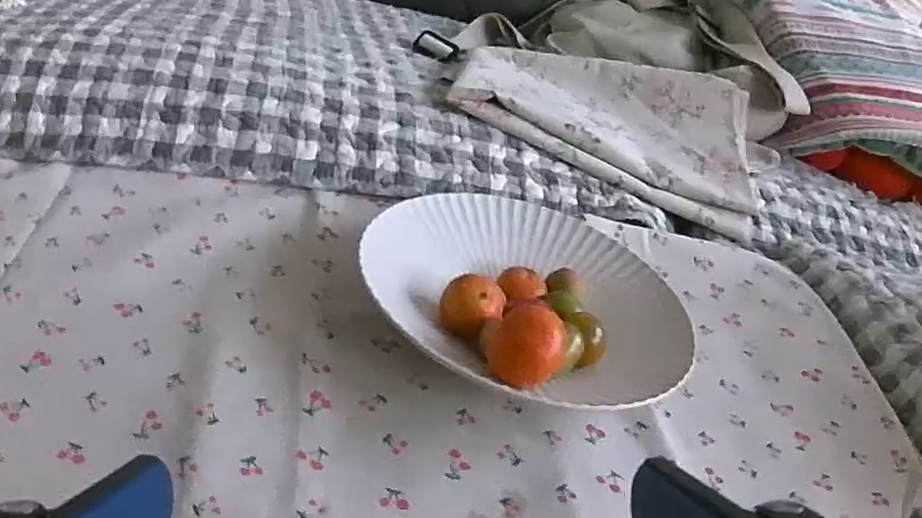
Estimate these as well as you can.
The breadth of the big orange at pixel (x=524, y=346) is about 43 mm.
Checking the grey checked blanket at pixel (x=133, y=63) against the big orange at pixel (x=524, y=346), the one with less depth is the big orange.
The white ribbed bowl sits 466 mm from the camera.
